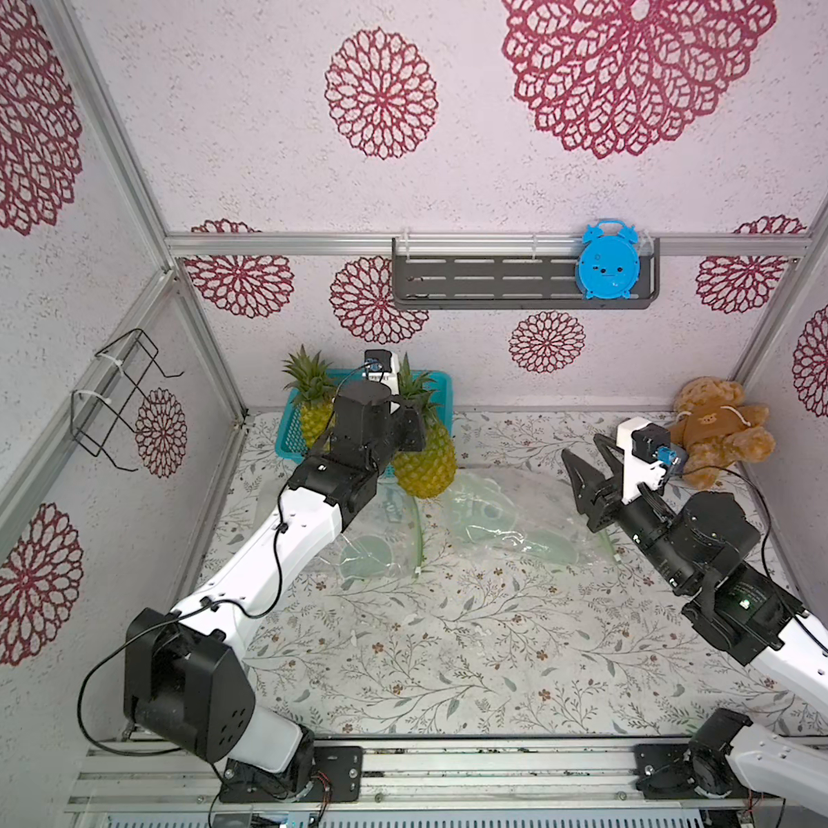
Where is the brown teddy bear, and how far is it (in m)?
(722, 431), 1.075 m
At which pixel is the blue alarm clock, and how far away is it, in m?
(609, 263), 0.902 m
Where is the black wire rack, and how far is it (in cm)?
(90, 415), 73.4 cm
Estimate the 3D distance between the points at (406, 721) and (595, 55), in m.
1.04
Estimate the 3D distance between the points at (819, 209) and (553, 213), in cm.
46.7
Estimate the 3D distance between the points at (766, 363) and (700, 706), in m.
0.74
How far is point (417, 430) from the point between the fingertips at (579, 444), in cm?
22.1
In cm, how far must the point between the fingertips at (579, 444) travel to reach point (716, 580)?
22.7
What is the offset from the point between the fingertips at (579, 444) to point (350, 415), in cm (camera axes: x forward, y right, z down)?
-7.1, -27.4, -3.1
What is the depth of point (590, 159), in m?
0.86
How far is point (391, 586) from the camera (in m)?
0.95
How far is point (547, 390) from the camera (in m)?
1.26
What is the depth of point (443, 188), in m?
0.89
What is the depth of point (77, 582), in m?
0.76
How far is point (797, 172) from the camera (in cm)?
87.1
